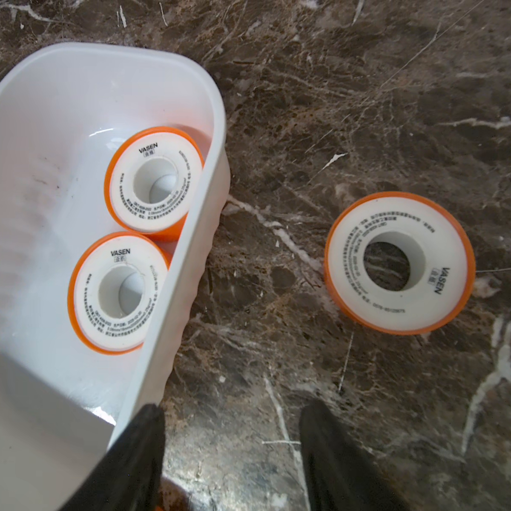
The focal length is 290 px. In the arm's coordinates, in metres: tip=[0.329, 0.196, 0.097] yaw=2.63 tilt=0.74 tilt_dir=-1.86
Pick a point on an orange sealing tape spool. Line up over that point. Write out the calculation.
Orange sealing tape spool: pixel (402, 219)
Where the gripper would land: (261, 379)
Gap right in the picture ≈ 0.081 m
Gap up in the picture ≈ 0.082 m
Picture right, in the arm's axes = (cos(yaw), sin(yaw)) = (cos(2.63), sin(2.63)) = (-0.872, 0.490)
Picture up, in the arm's axes = (-sin(yaw), cos(yaw)) = (-0.490, -0.872)
Move = gap right × picture right + gap up × picture up = 0.081 × (-0.872, 0.490) + 0.082 × (-0.490, -0.872) = (-0.111, -0.032) m
Target = tip + move = (0.329, 0.196) + (-0.111, -0.032) = (0.218, 0.164) m
Length of the move = √((-0.111)² + (-0.032)²) = 0.116 m
Already lined up (within 0.02 m)? 0.116 ≥ 0.02, so no
